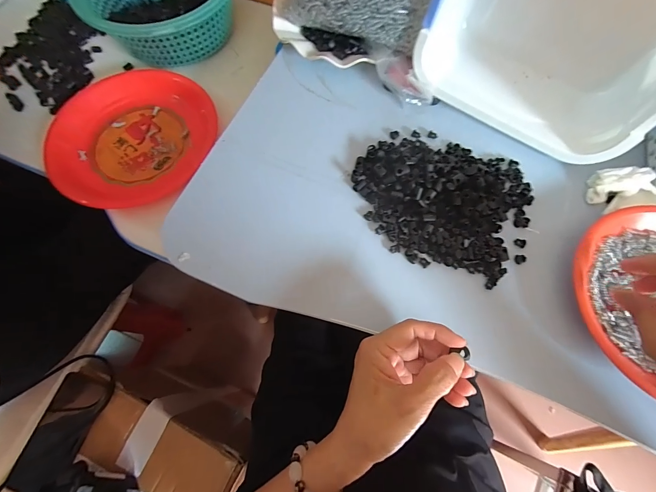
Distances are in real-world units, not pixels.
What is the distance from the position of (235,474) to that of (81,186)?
0.457 metres

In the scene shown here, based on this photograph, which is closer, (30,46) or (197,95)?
(197,95)

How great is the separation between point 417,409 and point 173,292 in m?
0.879

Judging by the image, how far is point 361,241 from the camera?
33.8cm

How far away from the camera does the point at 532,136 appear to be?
0.367 meters

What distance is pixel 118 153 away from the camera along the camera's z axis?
0.437m

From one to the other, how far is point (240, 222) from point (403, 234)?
0.176 metres

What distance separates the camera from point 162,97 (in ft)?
1.469

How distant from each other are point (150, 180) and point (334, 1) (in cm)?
32.6

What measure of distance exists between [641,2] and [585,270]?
0.936 ft

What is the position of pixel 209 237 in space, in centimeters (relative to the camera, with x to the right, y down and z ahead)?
(-12.4, -1.0, 32.7)

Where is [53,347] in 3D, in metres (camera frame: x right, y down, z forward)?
(-0.483, 0.180, 0.552)

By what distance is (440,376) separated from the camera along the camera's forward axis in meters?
0.230

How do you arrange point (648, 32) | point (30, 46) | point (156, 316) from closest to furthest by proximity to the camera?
point (648, 32)
point (30, 46)
point (156, 316)

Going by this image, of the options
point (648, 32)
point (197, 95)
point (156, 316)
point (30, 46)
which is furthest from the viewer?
point (156, 316)

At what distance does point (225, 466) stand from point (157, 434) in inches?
4.58

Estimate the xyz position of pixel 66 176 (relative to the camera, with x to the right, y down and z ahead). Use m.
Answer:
(-0.341, -0.090, 0.408)

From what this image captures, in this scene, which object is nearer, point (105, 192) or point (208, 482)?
point (105, 192)

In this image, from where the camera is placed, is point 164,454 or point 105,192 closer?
point 105,192

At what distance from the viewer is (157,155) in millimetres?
439

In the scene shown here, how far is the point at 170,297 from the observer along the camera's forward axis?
91.9cm

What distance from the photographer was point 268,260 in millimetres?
327

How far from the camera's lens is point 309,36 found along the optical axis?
0.416 metres
